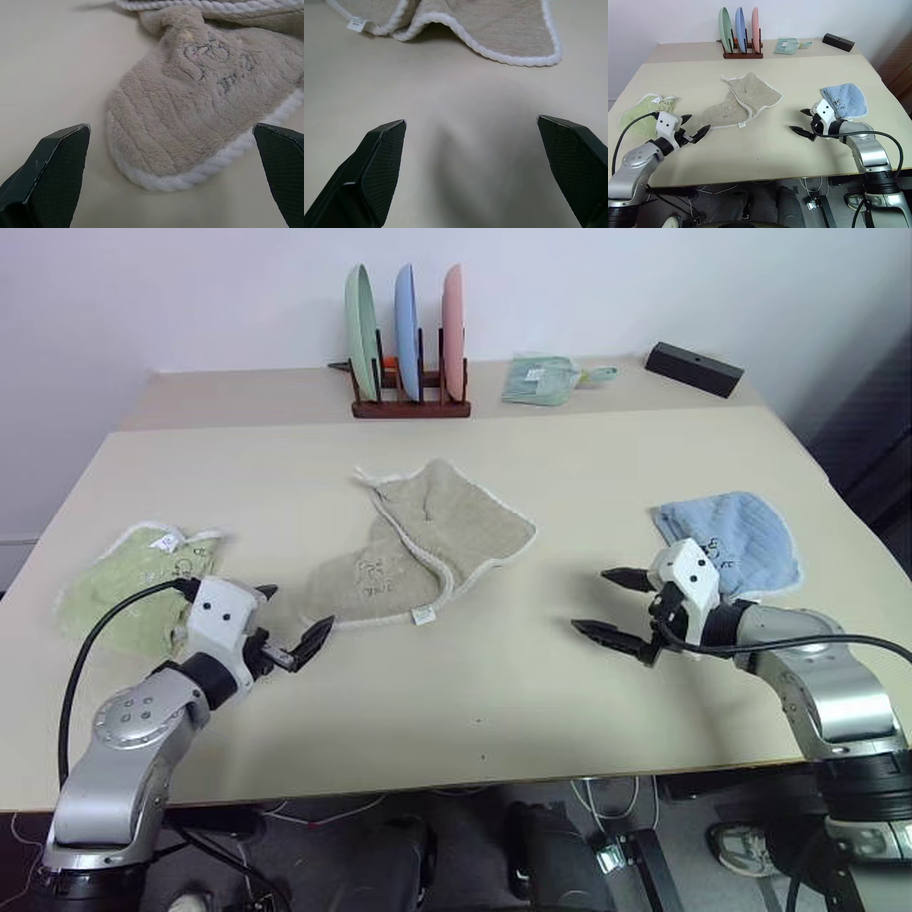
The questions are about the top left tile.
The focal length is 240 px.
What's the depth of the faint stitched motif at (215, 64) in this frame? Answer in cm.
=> 15.5cm
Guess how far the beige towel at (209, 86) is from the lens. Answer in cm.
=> 14.8cm
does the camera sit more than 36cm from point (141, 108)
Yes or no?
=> no
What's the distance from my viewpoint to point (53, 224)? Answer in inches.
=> 2.6in
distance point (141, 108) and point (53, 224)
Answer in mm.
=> 93mm
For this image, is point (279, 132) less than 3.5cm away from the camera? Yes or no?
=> no
